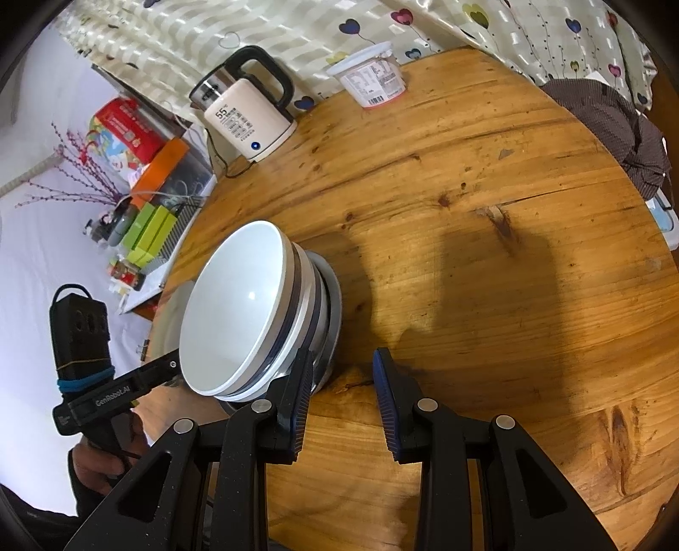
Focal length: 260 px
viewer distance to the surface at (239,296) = 191 mm.
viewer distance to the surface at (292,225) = 292 mm.
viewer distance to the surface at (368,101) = 334 mm.
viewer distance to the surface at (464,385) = 122 mm.
